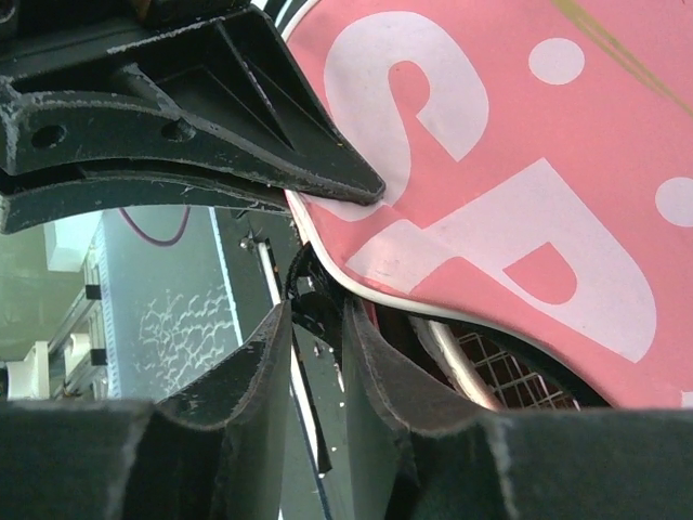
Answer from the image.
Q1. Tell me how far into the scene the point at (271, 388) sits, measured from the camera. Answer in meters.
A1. About 0.083 meters.

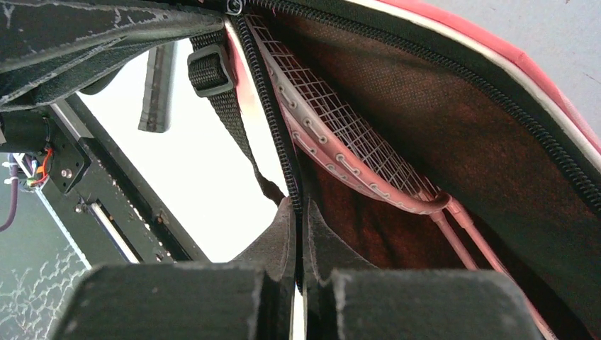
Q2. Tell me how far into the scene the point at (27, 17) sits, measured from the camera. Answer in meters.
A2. About 0.072 meters.

